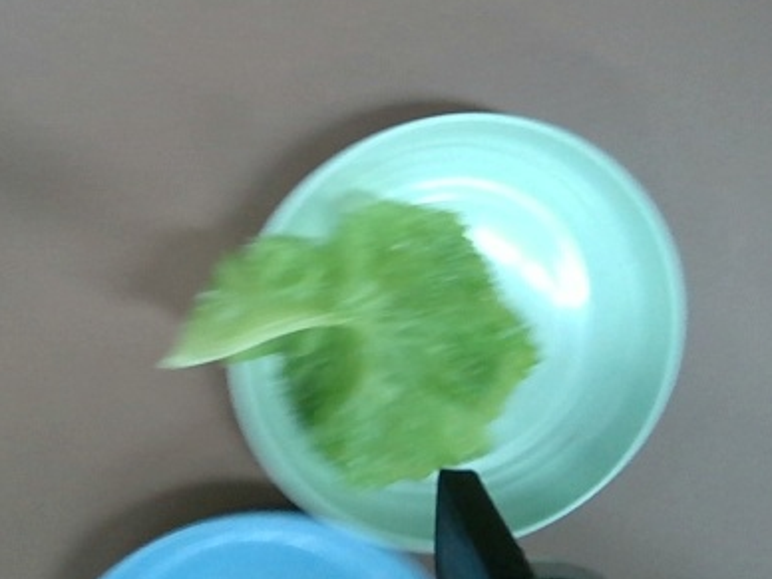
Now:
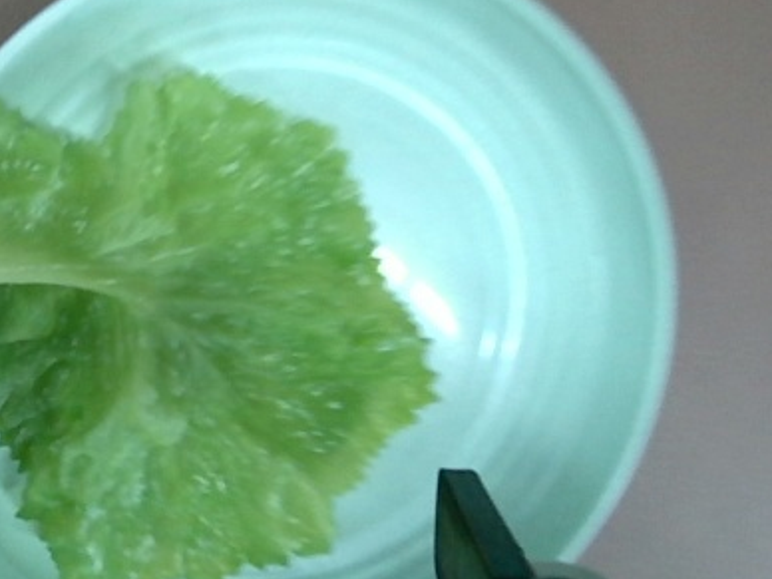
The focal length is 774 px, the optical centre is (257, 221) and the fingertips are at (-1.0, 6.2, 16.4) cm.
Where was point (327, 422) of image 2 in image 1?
[474, 382]
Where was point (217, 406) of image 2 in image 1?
[412, 379]
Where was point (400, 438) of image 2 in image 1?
[522, 386]
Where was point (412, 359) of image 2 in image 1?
[519, 340]
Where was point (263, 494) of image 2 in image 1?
[443, 426]
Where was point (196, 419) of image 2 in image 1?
[401, 388]
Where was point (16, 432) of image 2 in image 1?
[306, 403]
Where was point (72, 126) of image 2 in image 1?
[317, 236]
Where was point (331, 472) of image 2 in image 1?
[480, 410]
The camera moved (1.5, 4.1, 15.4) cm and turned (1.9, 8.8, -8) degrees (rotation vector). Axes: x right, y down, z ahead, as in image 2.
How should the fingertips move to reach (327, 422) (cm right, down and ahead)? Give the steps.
In image 1: (474, 382)
Lens distortion: small
Without the rotation = (474, 382) rotated by (-1.9, -8.8, 8) degrees = (326, 424)
Parallax in y = 424 − 422 = 2 px, too small to triangulate
Depth ≈ 19.2 cm
Right of the camera = (x − centre x) × depth / focal length = (327 − 257) × 19.2 / 774 = 1.7 cm
Down from the camera = (y − centre y) × depth / focal length = (422 − 221) × 19.2 / 774 = 5.0 cm
Offset = (right, down, depth) − fingertips = (1.7, 5.0, 19.2) − (-1.0, 6.2, 16.4) = (2.7, -1.2, 2.8) cm
Between the fingers? no
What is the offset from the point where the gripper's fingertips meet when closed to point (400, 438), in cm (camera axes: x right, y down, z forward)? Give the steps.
In image 1: (522, 386)
Lens distortion: small
Without the rotation = (522, 386) rotated by (-1.9, -8.8, 8) degrees = (371, 433)
Parallax in x = 371 − 400 = -29 px
Pixels from centre = 371 − 257 = 114 px
Depth = (focal length × move right − pixels from centre × move ahead) / parallax = (774 × 1.5 − 114 × 15.4) / (-29) = (1161 − 1755.6) / (-29) = -594.6 / (-29) = 20.5 cm
Right of the camera = (x − centre x) × depth / focal length = (400 − 257) × 20.5 / 774 = 3.8 cm
Down from the camera = (y − centre y) × depth / focal length = (438 − 221) × 20.5 / 774 = 5.7 cm
Offset = (right, down, depth) − fingertips = (3.8, 5.7, 20.5) − (-1.0, 6.2, 16.4) = (4.8, -0.5, 4.1) cm
Between the fingers? no
